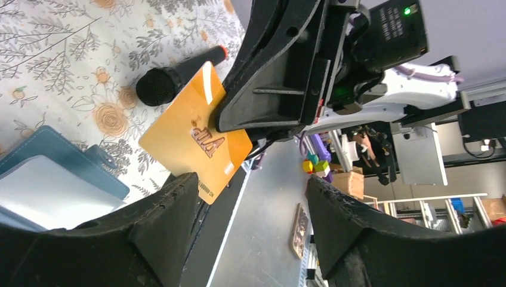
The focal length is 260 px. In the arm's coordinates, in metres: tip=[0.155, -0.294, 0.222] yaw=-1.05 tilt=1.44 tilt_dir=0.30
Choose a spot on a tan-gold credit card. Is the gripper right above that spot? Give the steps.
Tan-gold credit card: at (183, 142)
Spot straight below the gripper: (210, 186)
Offset right in the image ~ -0.038 m
Offset up in the image ~ 0.012 m
Image right, in the arm's axes = (cos(yaw), sin(yaw)) = (cos(-1.05), sin(-1.05)) = (0.498, -0.867)
Image up, in the arm's axes = (-sin(yaw), cos(yaw)) = (0.867, 0.498)
Move = offset right * image right + offset up * image up = -0.038 * (0.498, -0.867) + 0.012 * (0.867, 0.498) = (-0.009, 0.039) m
Target = tip + move = (0.155, -0.294) + (-0.009, 0.039) = (0.146, -0.255) m
Distance to move = sqrt((-0.009)**2 + 0.039**2) = 0.040 m
Lined up (within 0.02 m)? 0.040 >= 0.02, so no
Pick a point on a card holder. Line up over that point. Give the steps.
Card holder: at (46, 143)
Spot straight below the gripper: (210, 186)
Offset right in the image ~ -0.043 m
Offset up in the image ~ 0.051 m
Image right, in the arm's axes = (cos(yaw), sin(yaw)) = (cos(-1.05), sin(-1.05)) = (0.498, -0.867)
Image up, in the arm's axes = (-sin(yaw), cos(yaw)) = (0.867, 0.498)
Move = offset right * image right + offset up * image up = -0.043 * (0.498, -0.867) + 0.051 * (0.867, 0.498) = (0.023, 0.063) m
Target = tip + move = (0.155, -0.294) + (0.023, 0.063) = (0.178, -0.231) m
Distance to move = sqrt(0.023**2 + 0.063**2) = 0.067 m
Lined up to begin with (within 0.02 m)? 0.067 >= 0.02, so no
